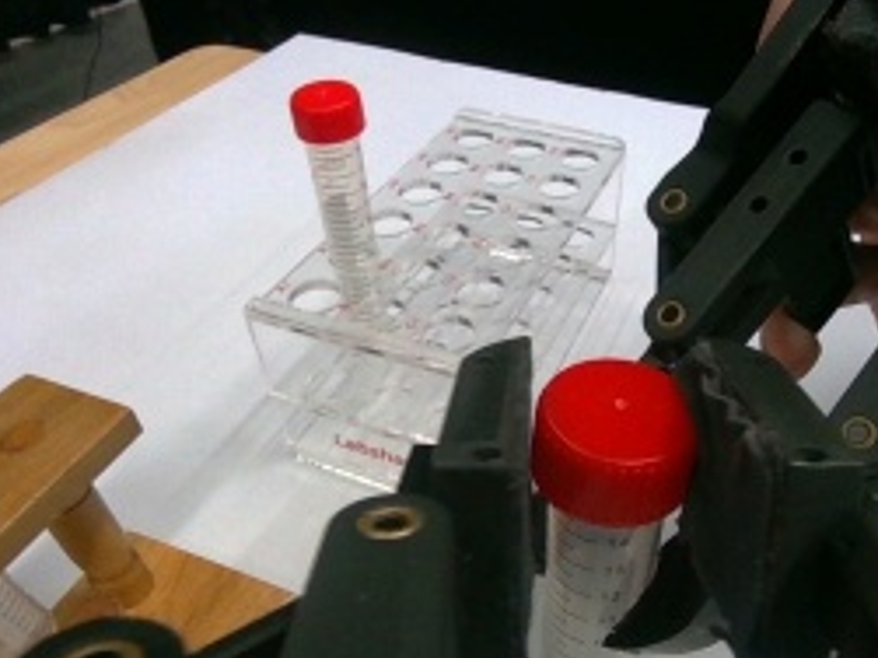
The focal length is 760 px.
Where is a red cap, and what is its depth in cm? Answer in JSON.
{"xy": [610, 435], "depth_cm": 8.5}
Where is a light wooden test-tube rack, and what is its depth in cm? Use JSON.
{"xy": [15, 467], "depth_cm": 17.3}
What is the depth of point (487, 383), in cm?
8.6
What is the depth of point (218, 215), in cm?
40.5
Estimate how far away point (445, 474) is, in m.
0.072
